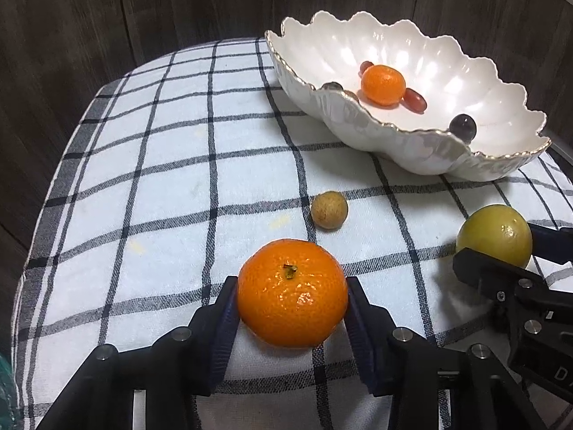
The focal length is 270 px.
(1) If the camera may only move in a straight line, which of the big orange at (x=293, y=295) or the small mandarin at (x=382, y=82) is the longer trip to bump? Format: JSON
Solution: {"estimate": "the small mandarin"}
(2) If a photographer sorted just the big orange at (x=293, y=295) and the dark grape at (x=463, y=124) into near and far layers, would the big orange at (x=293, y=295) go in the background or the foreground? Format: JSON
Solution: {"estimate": "the foreground"}
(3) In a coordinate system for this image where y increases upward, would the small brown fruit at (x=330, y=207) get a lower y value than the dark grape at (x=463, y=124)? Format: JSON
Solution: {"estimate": "yes"}
